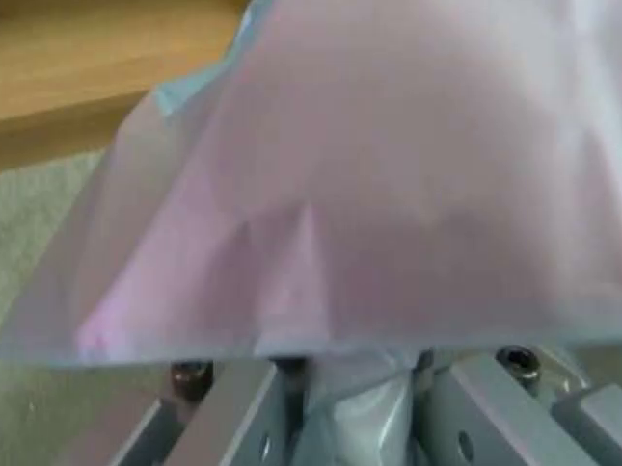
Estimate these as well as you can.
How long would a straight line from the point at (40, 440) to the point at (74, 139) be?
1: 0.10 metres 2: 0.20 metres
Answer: 2
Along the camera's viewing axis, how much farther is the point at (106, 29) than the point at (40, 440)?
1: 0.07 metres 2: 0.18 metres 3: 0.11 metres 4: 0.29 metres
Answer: 1
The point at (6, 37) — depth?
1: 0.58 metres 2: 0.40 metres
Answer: 2
